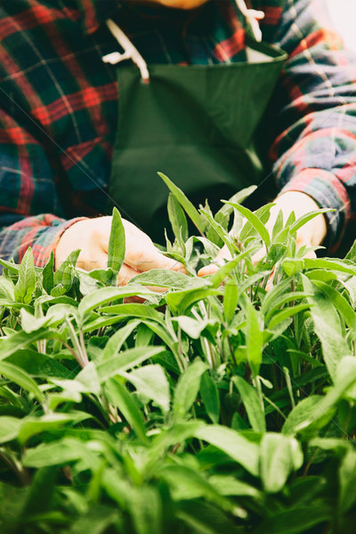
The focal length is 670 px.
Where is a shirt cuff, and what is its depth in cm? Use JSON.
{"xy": [325, 199], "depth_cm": 91.3}
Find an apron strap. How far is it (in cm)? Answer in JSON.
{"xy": [127, 51], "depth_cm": 105.5}
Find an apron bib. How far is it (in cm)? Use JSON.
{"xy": [190, 133], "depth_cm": 110.0}
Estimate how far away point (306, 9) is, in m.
1.153
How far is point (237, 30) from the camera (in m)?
1.130
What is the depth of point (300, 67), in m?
1.122
